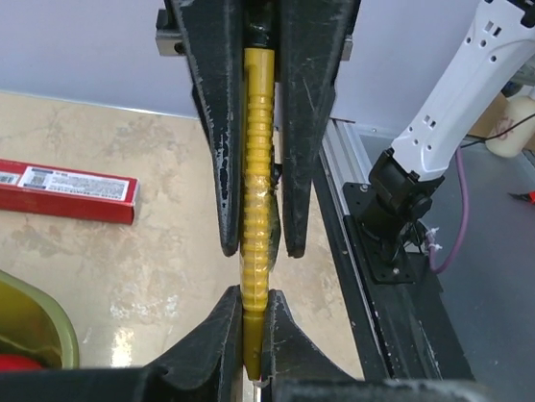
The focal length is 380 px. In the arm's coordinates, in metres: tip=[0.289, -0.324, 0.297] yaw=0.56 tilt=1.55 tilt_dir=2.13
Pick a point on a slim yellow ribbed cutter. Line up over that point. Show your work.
Slim yellow ribbed cutter: at (256, 192)
Spot straight below the gripper: (256, 295)
Error right in the image ≈ -0.008 m
Error up in the image ≈ 0.008 m
Image right, in the arm's axes = (cos(yaw), sin(yaw)) = (cos(0.56), sin(0.56)) = (0.847, 0.531)
Image up, in the arm's axes = (-sin(yaw), cos(yaw)) = (-0.531, 0.847)
Move = error right * image right + error up * image up = -0.008 * (0.847, 0.531) + 0.008 * (-0.531, 0.847) = (-0.011, 0.003) m
Goal = tip + move = (0.289, -0.324) + (-0.011, 0.003) = (0.278, -0.321) m
Length of the move = sqrt((-0.011)^2 + 0.003^2) = 0.011 m
Lined up already (within 0.02 m)? 0.011 < 0.02, so yes
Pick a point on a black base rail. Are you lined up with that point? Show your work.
Black base rail: at (386, 288)
Spot straight below the gripper: (256, 295)
Error right in the image ≈ 0.234 m
Error up in the image ≈ 0.211 m
Image right, in the arm's axes = (cos(yaw), sin(yaw)) = (cos(0.56), sin(0.56)) = (0.847, 0.531)
Image up, in the arm's axes = (-sin(yaw), cos(yaw)) = (-0.531, 0.847)
Move = error right * image right + error up * image up = 0.234 * (0.847, 0.531) + 0.211 * (-0.531, 0.847) = (0.086, 0.303) m
Goal = tip + move = (0.289, -0.324) + (0.086, 0.303) = (0.375, -0.021) m
Length of the move = sqrt(0.086^2 + 0.303^2) = 0.315 m
Lined up (within 0.02 m)? 0.315 >= 0.02, so no
